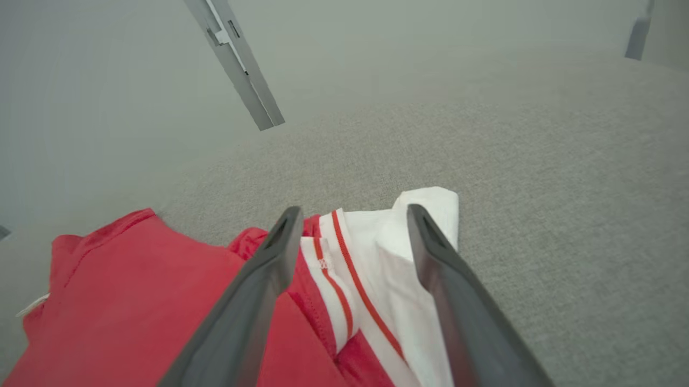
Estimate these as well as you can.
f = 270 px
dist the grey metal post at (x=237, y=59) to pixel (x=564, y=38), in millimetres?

784 mm

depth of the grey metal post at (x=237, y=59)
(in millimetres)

604 mm

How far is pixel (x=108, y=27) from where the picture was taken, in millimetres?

539 mm

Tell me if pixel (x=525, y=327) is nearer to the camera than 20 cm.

yes

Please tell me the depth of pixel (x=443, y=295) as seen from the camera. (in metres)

0.071 m

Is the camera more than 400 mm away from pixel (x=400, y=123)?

no

